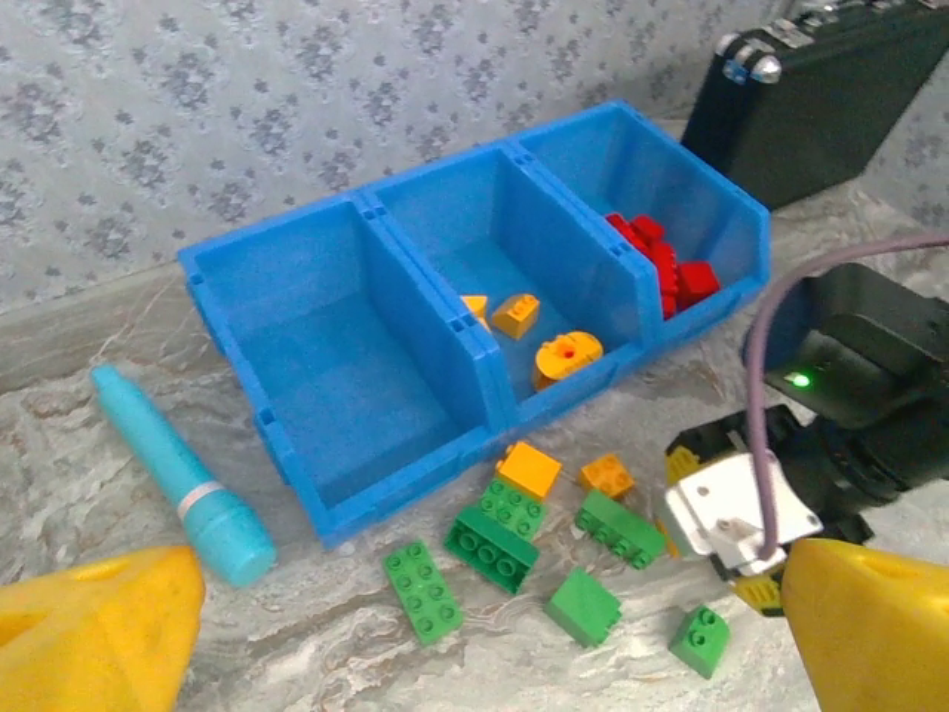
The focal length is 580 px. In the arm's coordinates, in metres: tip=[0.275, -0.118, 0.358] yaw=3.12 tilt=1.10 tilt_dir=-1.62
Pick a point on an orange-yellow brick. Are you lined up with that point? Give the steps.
Orange-yellow brick: pixel (604, 475)
Spot straight below the gripper: below the image
Gap right in the image ~ 0.107 m
Gap up in the image ~ 0.177 m
Image right, in the arm's axes = (cos(yaw), sin(yaw)) = (cos(3.12), sin(3.12)) = (-1.000, 0.022)
Image up, in the arm's axes = (-sin(yaw), cos(yaw)) = (-0.022, -1.000)
Move = gap right * image right + gap up * image up = 0.107 * (-1.000, 0.022) + 0.177 * (-0.022, -1.000) = (-0.111, -0.175) m
New position = tip + move = (0.275, -0.118) + (-0.111, -0.175) = (0.164, -0.293) m
Length of the move = sqrt((-0.111)**2 + (-0.175)**2) = 0.207 m
Lined up (within 0.02 m)? 0.207 >= 0.02, so no
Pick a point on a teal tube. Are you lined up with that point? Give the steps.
Teal tube: pixel (229, 537)
Spot straight below the gripper: below the image
Gap right in the image ~ -0.158 m
Gap up in the image ~ 0.109 m
Image right, in the arm's axes = (cos(yaw), sin(yaw)) = (cos(3.12), sin(3.12)) = (-1.000, 0.022)
Image up, in the arm's axes = (-sin(yaw), cos(yaw)) = (-0.022, -1.000)
Move = gap right * image right + gap up * image up = -0.158 * (-1.000, 0.022) + 0.109 * (-0.022, -1.000) = (0.156, -0.112) m
New position = tip + move = (0.275, -0.118) + (0.156, -0.112) = (0.431, -0.230) m
Length of the move = sqrt(0.156**2 + (-0.112)**2) = 0.192 m
Lined up (within 0.02 m)? 0.192 >= 0.02, so no
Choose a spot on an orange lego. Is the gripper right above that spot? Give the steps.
Orange lego: pixel (528, 470)
Spot straight below the gripper: below the image
Gap right in the image ~ 0.046 m
Gap up in the image ~ 0.173 m
Image right, in the arm's axes = (cos(yaw), sin(yaw)) = (cos(3.12), sin(3.12)) = (-1.000, 0.022)
Image up, in the arm's axes = (-sin(yaw), cos(yaw)) = (-0.022, -1.000)
Move = gap right * image right + gap up * image up = 0.046 * (-1.000, 0.022) + 0.173 * (-0.022, -1.000) = (-0.050, -0.172) m
New position = tip + move = (0.275, -0.118) + (-0.050, -0.172) = (0.225, -0.290) m
Length of the move = sqrt((-0.050)**2 + (-0.172)**2) = 0.179 m
Lined up (within 0.02 m)? 0.179 >= 0.02, so no
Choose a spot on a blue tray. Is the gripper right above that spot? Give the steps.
Blue tray: pixel (380, 389)
Spot straight below the gripper: below the image
Gap right in the image ~ -0.078 m
Gap up in the image ~ 0.258 m
Image right, in the arm's axes = (cos(yaw), sin(yaw)) = (cos(3.12), sin(3.12)) = (-1.000, 0.022)
Image up, in the arm's axes = (-sin(yaw), cos(yaw)) = (-0.022, -1.000)
Move = gap right * image right + gap up * image up = -0.078 * (-1.000, 0.022) + 0.258 * (-0.022, -1.000) = (0.072, -0.260) m
New position = tip + move = (0.275, -0.118) + (0.072, -0.260) = (0.347, -0.378) m
Length of the move = sqrt(0.072**2 + (-0.260)**2) = 0.270 m
Lined up (within 0.02 m)? 0.270 >= 0.02, so no
